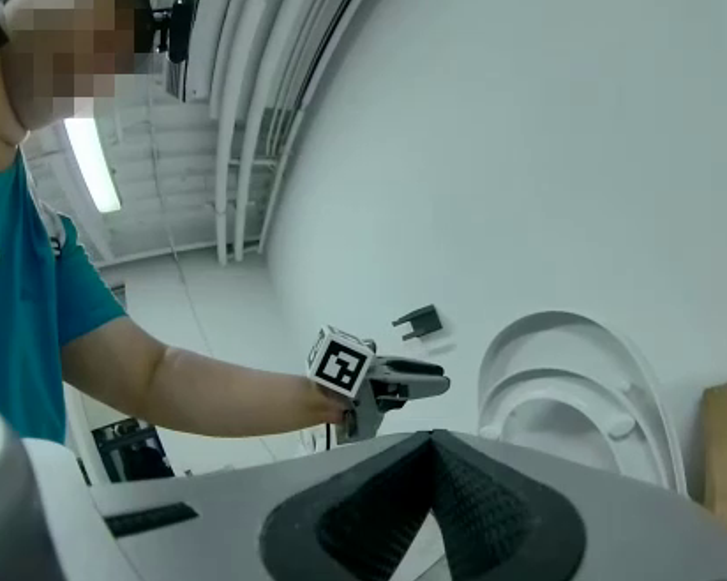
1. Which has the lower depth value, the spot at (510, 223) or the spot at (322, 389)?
The spot at (322, 389)
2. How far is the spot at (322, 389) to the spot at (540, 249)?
About 59.6 cm
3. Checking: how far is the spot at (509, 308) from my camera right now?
About 68.4 cm
